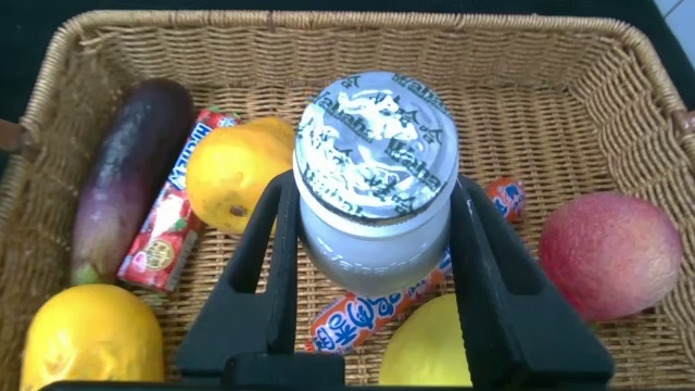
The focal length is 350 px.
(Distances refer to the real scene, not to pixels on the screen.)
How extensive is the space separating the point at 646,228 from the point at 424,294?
0.387 feet

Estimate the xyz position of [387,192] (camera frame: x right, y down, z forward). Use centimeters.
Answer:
(1.0, -0.1, 8.0)

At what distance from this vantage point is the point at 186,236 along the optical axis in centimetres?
22.2

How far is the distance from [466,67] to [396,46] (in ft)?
0.196

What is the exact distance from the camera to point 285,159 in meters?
0.199

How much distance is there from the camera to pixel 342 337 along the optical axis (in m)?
0.190

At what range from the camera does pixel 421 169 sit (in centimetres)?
8.2

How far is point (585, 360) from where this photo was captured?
6.4cm

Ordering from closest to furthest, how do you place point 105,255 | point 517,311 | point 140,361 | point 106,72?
point 517,311 → point 140,361 → point 105,255 → point 106,72

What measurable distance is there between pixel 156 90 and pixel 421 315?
0.728 ft

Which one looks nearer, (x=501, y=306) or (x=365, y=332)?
(x=501, y=306)

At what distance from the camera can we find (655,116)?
0.230m

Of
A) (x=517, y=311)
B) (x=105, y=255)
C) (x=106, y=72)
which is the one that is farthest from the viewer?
(x=106, y=72)

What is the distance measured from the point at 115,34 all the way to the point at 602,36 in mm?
333

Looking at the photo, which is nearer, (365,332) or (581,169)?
(365,332)

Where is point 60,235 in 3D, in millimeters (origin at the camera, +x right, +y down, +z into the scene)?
(-166, 21, 203)

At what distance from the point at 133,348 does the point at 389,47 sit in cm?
24.0

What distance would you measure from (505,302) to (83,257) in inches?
8.80

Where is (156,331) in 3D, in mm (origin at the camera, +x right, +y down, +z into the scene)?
(-102, 72, 189)

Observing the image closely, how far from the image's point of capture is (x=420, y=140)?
0.279ft

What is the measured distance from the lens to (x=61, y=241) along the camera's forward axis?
0.204 meters

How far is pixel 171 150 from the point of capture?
23.4cm
